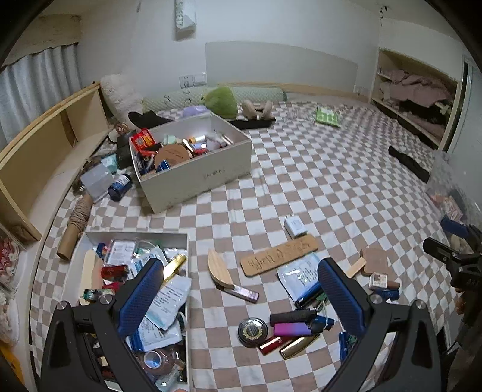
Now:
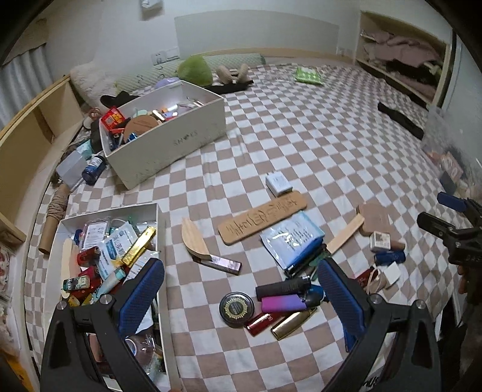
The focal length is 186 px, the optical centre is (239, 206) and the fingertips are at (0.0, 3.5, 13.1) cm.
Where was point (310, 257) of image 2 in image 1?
[317, 292]
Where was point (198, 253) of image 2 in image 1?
[223, 282]
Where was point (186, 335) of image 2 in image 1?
[205, 351]
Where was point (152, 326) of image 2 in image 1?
[179, 342]
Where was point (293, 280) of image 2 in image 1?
[302, 311]
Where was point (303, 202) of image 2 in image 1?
[315, 245]
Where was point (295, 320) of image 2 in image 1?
[301, 344]
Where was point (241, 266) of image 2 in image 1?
[258, 296]
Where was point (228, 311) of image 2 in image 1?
[245, 332]
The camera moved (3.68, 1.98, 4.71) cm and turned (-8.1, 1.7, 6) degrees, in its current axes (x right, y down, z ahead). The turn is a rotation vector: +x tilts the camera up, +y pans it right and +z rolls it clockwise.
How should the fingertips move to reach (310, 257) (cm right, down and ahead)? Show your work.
In image 1: (317, 292)
Lens distortion: too large to triangulate
Depth ≈ 26.2 cm
Right of the camera ≈ 10.8 cm
Down from the camera ≈ 7.8 cm
Offset = (right, down, depth) - fingertips = (10.8, 7.8, 26.2) - (0.0, 3.5, 13.1) = (10.8, 4.3, 13.1) cm
If I closed now, would that point be between the fingertips? no
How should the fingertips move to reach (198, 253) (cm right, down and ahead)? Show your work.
In image 1: (223, 282)
Lens distortion: small
With the camera's turn undone = (223, 282) rotated by (8.1, -1.7, -6) degrees = (225, 254)
Shift in x = 225 - 198 = 27 px
Pixels from centre = 225 - 239 = -14 px
Depth = (focal length * move right - pixels from centre * move ahead) / shift = (186 * 3.68 - (-14) * 4.71) / 27 = (684.48 - (-65.94)) / 27 = 750.42 / 27 = 27.8 cm
Right of the camera ≈ -6.4 cm
Down from the camera ≈ 7.2 cm
Offset = (right, down, depth) - fingertips = (-6.4, 7.2, 27.8) - (0.0, 3.5, 13.1) = (-6.4, 3.7, 14.7) cm
If I closed now, would that point be between the fingertips? no
